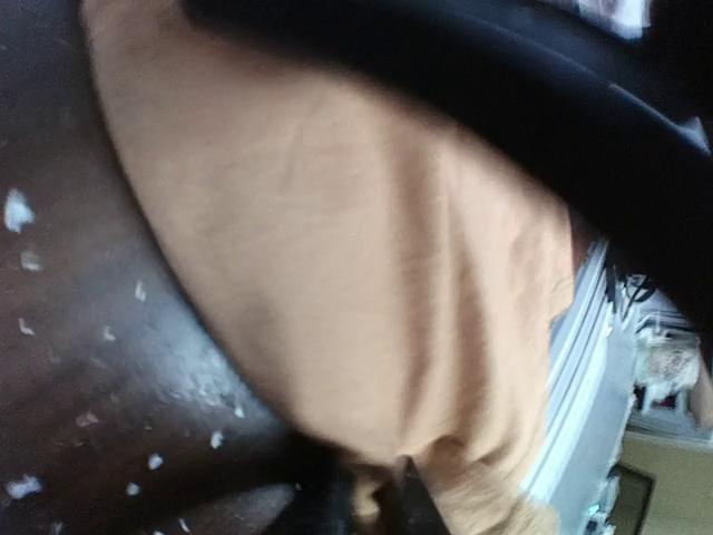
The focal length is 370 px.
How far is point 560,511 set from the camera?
0.953 feet

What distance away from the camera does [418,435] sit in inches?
3.92

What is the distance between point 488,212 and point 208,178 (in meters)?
0.08

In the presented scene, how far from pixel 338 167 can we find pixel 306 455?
0.228 ft

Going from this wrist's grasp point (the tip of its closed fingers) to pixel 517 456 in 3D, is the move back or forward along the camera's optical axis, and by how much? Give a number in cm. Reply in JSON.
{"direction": "forward", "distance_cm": 1.9}

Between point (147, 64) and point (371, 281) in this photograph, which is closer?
point (147, 64)

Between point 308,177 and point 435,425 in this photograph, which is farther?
point 435,425

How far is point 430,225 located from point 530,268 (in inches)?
2.08

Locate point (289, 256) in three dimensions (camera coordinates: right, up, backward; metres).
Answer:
(-0.016, 0.004, -0.074)

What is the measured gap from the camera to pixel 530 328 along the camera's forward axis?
4.74 inches

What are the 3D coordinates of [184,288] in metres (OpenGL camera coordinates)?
(-0.035, -0.002, -0.065)

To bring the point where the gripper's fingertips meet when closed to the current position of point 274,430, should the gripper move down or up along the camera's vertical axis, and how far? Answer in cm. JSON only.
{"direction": "up", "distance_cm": 1.7}

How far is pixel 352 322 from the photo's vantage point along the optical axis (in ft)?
0.28

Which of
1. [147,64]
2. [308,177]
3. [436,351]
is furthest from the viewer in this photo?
[436,351]

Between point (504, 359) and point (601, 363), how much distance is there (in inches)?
11.69

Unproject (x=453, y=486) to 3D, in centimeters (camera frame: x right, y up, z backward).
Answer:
(2.5, -6.0, -9.5)

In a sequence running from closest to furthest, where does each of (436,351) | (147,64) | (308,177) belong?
1. (147,64)
2. (308,177)
3. (436,351)

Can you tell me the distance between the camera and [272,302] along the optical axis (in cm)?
7.4

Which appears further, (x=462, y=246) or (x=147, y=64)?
(x=462, y=246)

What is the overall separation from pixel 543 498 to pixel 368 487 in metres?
0.23

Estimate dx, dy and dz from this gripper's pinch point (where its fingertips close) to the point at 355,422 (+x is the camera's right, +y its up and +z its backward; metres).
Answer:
(-0.004, 0.017, 0.007)

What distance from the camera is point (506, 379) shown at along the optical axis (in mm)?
107

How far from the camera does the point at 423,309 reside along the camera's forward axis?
94 mm

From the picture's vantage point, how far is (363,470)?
8.1 centimetres

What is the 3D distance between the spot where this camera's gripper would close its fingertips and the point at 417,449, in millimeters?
16

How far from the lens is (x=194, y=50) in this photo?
5.5cm
